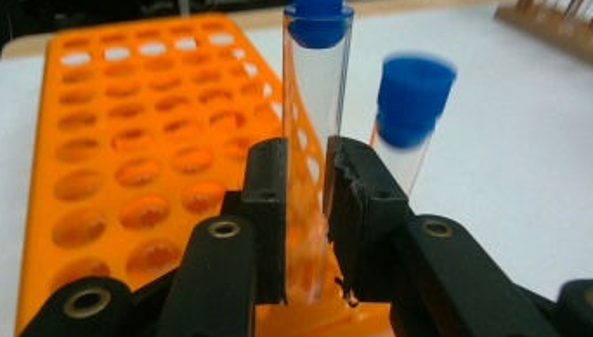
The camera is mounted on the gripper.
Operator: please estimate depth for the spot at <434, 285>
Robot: Roughly 6.2 cm from the viewpoint.
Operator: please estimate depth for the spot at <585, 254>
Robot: Roughly 20.1 cm from the viewpoint.
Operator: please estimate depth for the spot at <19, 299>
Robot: Roughly 11.0 cm from the viewpoint.
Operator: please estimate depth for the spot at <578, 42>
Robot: Roughly 37.3 cm from the viewpoint.
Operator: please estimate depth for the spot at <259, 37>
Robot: Roughly 36.4 cm from the viewpoint.
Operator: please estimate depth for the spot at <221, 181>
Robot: Roughly 15.1 cm from the viewpoint.
